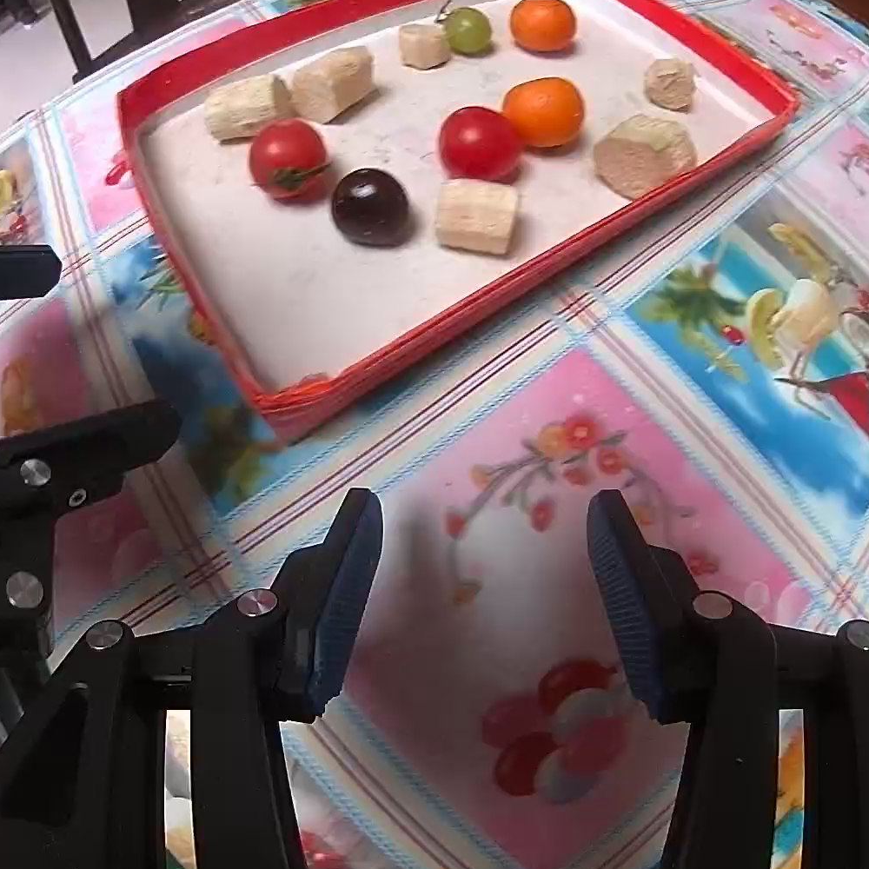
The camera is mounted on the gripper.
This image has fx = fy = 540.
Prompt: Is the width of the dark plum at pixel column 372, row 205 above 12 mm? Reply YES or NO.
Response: YES

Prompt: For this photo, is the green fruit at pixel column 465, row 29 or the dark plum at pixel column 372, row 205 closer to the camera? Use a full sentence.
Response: When the green fruit at pixel column 465, row 29 and the dark plum at pixel column 372, row 205 are compared by distance to the camera, the closer is the dark plum.

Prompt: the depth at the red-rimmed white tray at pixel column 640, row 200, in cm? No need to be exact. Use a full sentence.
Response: Measured from the camera, the red-rimmed white tray at pixel column 640, row 200 is 17 cm away.

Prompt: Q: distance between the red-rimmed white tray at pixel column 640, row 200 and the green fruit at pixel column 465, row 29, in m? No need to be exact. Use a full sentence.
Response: A string stretched from the red-rimmed white tray at pixel column 640, row 200 to the green fruit at pixel column 465, row 29 would measure 0.15 m.

